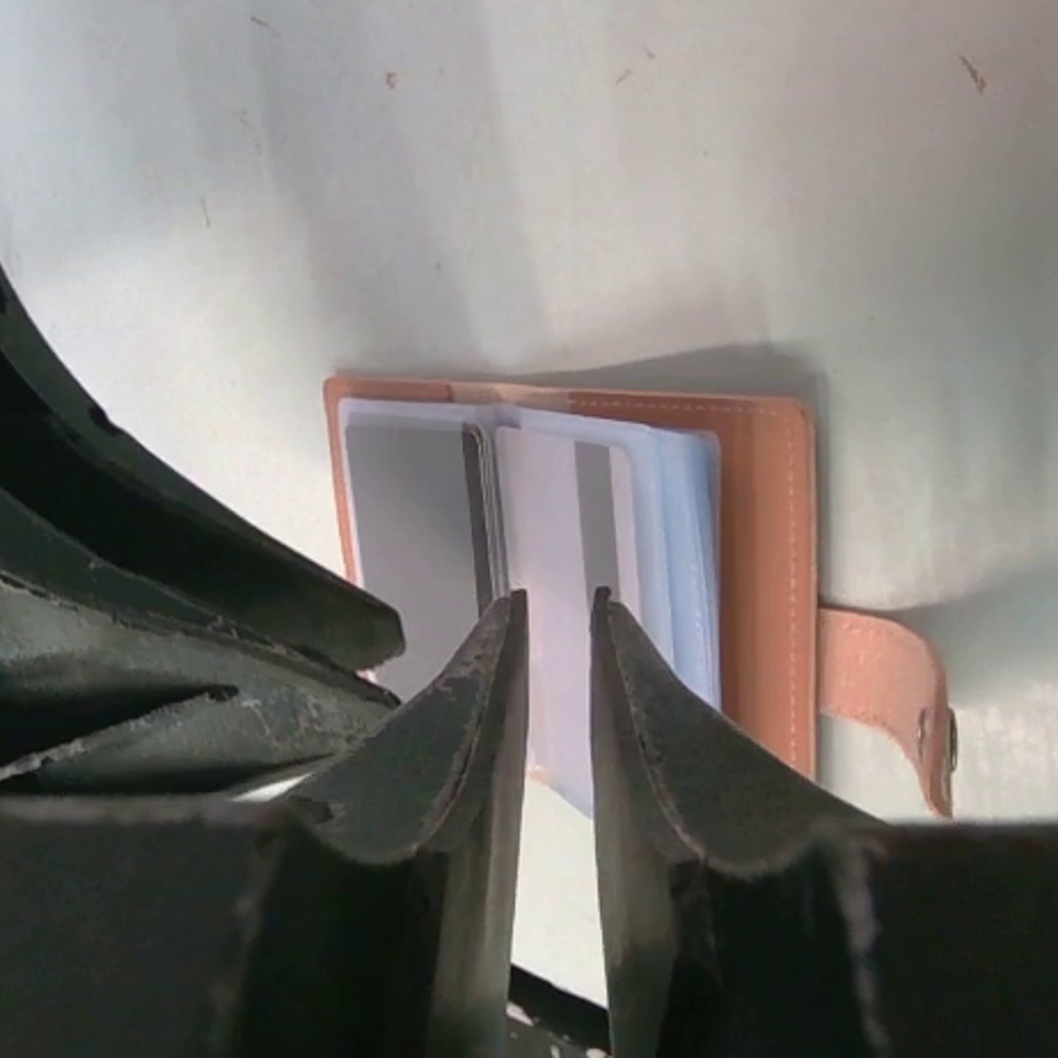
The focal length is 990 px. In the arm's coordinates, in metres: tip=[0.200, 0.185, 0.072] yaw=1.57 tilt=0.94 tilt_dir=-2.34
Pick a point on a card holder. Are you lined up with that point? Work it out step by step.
Card holder: at (811, 658)
Going straight down, the gripper lands at: (778, 532)
Gap right in the picture: about 0.010 m
Gap up in the picture: about -0.023 m
Picture right, in the arm's axes = (cos(yaw), sin(yaw)) = (cos(1.57), sin(1.57)) = (0.001, 1.000)
Picture up, in the arm's axes = (-sin(yaw), cos(yaw)) = (-1.000, 0.001)
Move = gap right * picture right + gap up * picture up = 0.010 * (0.001, 1.000) + (-0.023) * (-1.000, 0.001) = (0.023, 0.010) m
Goal = tip + move = (0.200, 0.185) + (0.023, 0.010) = (0.223, 0.195) m
Length of the move = sqrt(0.023^2 + 0.010^2) = 0.025 m
Lined up (within 0.02 m)? 0.025 >= 0.02, so no
